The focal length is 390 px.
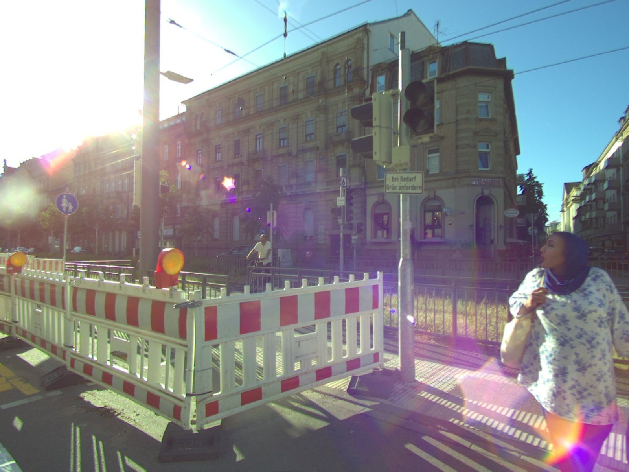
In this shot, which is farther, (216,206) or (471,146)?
(216,206)

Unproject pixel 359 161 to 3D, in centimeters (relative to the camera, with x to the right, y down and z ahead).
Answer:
(368, -589, 3240)

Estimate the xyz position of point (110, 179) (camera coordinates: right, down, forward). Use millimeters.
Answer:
(-32454, -8785, 60220)

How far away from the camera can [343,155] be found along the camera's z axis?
33.9 m

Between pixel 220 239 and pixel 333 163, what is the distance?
1632 centimetres

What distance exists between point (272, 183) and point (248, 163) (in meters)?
7.94

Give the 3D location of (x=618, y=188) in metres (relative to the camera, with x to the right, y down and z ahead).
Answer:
(38.93, -5.87, 53.30)

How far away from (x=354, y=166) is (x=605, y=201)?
52270 mm

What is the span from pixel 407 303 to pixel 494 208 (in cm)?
2107

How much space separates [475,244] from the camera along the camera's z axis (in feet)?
87.5

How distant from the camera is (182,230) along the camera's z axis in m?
39.2

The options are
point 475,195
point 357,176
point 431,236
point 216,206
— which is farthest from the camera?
point 216,206

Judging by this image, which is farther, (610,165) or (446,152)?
(610,165)

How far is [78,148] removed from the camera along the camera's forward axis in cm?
6947

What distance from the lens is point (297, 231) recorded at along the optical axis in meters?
36.4

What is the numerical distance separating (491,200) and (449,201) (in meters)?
2.73

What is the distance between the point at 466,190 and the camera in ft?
89.8

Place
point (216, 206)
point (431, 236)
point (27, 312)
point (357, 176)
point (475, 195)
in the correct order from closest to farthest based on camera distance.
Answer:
1. point (27, 312)
2. point (475, 195)
3. point (431, 236)
4. point (357, 176)
5. point (216, 206)

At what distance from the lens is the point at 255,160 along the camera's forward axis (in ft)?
130

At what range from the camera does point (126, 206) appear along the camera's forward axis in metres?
56.8

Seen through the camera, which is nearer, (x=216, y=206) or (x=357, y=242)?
(x=357, y=242)

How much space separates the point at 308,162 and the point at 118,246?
3732 cm

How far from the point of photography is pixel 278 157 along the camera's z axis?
125ft
